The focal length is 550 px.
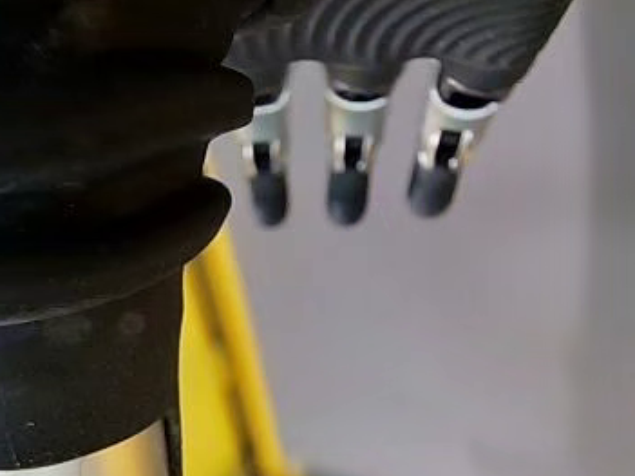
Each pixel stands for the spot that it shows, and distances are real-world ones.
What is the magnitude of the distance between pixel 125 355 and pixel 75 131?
0.092 feet

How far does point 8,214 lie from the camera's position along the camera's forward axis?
5.2 centimetres

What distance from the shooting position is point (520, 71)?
10.2 centimetres

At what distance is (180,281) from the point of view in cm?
7.0

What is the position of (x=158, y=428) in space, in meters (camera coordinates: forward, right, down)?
(0.073, -0.022, 0.027)

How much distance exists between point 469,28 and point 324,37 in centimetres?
2.1

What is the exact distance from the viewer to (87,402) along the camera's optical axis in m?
0.06

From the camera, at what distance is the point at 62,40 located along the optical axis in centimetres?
4.9

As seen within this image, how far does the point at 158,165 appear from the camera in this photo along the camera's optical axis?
61mm

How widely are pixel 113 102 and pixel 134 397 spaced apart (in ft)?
0.12

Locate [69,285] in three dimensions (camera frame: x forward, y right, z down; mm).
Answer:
(54, -25, 5)

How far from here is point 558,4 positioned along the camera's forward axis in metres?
0.09

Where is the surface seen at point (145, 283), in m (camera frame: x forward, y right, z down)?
(0.060, -0.019, 0.005)

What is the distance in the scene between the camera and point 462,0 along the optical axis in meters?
0.08

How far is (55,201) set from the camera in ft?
0.17
